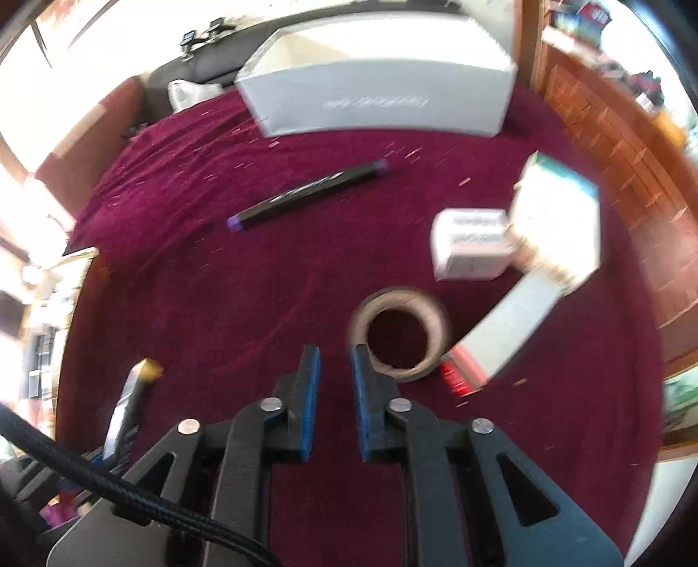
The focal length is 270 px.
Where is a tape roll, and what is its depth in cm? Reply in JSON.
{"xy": [408, 300], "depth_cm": 15.8}
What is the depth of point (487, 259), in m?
0.146
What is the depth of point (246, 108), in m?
0.353
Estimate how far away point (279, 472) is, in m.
0.137
